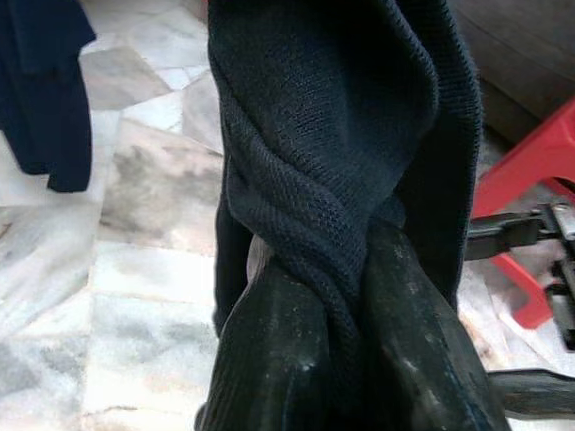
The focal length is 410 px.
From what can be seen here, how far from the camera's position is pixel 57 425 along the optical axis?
73.1cm

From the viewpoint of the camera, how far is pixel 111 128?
1057 mm

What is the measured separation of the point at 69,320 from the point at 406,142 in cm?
89.5

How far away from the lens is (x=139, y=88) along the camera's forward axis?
1.133 m

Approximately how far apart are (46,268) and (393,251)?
0.961 meters

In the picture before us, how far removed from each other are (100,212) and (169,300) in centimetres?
27.2

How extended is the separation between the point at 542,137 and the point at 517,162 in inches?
2.59

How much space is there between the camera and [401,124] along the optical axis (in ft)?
0.269

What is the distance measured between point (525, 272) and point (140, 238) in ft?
2.814

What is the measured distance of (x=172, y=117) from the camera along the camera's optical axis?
3.588 ft

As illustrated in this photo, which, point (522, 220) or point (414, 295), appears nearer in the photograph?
point (414, 295)

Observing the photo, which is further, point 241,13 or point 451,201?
point 451,201

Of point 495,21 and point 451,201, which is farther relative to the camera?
point 495,21

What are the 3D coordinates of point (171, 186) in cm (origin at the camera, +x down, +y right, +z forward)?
(-7.1, -28.1, 99.0)

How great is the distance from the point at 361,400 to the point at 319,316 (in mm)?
15

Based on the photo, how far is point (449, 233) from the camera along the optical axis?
4.15 inches

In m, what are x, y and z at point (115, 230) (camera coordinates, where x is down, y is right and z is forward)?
(0.034, -0.387, 0.921)

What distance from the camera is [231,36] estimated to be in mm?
78

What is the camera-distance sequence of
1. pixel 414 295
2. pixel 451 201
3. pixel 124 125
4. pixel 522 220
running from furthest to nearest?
pixel 124 125 → pixel 522 220 → pixel 451 201 → pixel 414 295

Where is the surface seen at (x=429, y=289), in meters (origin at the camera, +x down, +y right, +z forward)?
(0.011, 0.022, 0.062)

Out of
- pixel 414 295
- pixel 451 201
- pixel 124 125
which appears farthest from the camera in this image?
pixel 124 125

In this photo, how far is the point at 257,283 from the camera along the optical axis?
0.213 ft

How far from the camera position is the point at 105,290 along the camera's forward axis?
0.854m
